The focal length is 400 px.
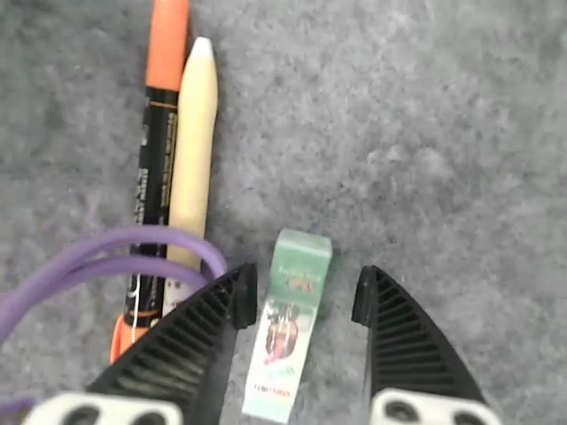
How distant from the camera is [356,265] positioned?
5.29 inches

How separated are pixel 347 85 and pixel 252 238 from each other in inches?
2.29

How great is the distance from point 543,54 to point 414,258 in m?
0.07

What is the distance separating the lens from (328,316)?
138mm

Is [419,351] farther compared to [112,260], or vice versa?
[112,260]

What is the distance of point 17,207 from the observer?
13.8 cm

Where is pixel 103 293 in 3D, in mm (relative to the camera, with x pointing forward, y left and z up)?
(141, 67, -28)

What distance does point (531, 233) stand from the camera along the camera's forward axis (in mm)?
129

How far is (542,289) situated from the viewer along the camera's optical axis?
132 millimetres

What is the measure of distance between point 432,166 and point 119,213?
105 mm

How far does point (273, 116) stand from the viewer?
0.419 ft

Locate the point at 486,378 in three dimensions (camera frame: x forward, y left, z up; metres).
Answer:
(0.139, -0.067, -0.057)

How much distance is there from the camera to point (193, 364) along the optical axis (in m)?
0.09

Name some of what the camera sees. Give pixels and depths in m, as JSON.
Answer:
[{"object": "orange pen", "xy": [160, 133], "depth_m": 0.122}, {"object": "small green-and-white eraser", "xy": [288, 346], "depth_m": 0.126}]

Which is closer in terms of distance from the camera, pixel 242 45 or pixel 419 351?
pixel 419 351

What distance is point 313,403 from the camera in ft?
0.47

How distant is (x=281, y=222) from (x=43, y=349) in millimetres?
100
